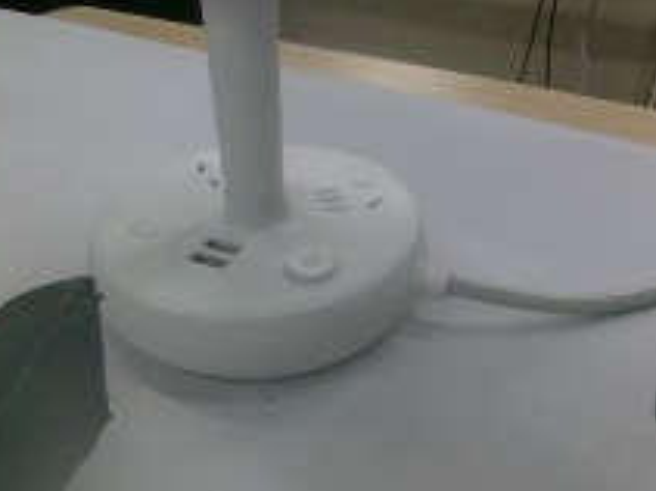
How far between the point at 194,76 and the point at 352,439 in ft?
1.02

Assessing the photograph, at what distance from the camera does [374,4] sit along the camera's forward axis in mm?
1568

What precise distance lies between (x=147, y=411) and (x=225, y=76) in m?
0.10

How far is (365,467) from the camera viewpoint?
0.599 ft

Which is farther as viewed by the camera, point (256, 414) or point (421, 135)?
point (421, 135)

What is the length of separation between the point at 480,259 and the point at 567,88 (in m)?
1.31

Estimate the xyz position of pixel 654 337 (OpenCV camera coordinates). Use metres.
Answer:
(0.109, 0.031, 0.225)

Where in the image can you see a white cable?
[623,296]

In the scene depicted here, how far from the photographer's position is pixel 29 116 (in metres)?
0.39

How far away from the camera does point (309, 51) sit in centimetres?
53.0

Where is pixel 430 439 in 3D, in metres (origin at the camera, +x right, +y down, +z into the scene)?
(0.029, 0.055, 0.191)

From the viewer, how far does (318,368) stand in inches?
8.42

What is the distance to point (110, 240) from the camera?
22.4 cm

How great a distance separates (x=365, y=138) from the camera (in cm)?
35.6

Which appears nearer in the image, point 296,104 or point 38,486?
point 38,486

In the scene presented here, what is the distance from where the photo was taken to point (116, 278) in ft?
0.68

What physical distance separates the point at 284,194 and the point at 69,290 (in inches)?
5.76

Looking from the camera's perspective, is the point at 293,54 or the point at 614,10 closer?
the point at 293,54

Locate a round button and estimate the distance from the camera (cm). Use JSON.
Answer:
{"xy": [309, 265], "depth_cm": 20.7}
